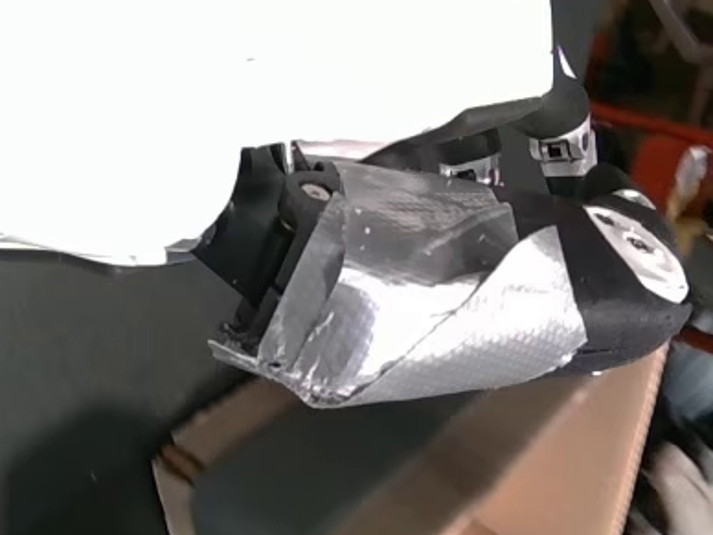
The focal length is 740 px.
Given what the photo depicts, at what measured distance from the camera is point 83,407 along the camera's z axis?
0.228 meters

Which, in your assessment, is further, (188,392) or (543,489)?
(543,489)

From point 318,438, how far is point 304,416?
14mm

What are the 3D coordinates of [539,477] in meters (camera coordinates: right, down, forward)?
(0.115, 0.132, 0.456)

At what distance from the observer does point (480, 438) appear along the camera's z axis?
257 millimetres

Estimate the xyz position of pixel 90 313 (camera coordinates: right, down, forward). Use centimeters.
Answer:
(-7.9, 1.4, 21.8)

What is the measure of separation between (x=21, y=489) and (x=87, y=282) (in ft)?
0.219

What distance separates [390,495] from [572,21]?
30.0 centimetres

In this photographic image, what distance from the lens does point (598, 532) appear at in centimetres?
44.9

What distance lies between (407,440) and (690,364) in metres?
2.305

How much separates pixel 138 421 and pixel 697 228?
68.75 inches

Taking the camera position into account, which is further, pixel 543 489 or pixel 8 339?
pixel 543 489

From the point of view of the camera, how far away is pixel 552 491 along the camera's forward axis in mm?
456

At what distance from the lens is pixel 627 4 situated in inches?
88.87

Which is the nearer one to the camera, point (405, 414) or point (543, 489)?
point (405, 414)

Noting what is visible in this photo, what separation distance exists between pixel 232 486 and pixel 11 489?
2.56 inches

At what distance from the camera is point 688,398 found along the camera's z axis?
2.342 metres

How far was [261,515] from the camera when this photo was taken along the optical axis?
222 millimetres

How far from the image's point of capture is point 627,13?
228.2cm

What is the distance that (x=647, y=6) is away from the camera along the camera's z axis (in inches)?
91.73

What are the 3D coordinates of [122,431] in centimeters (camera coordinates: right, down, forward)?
(-7.8, 5.5, 24.4)
